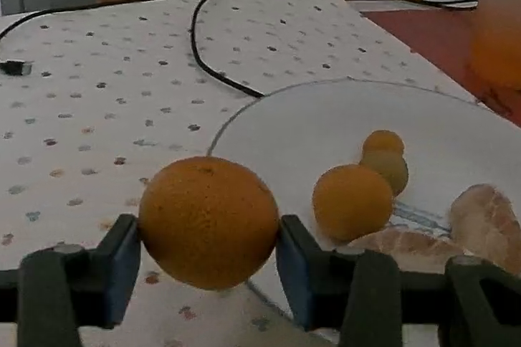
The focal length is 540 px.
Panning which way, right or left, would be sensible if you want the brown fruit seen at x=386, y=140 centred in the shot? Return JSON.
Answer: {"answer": "right"}
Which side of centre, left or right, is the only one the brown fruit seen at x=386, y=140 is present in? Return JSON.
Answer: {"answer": "right"}
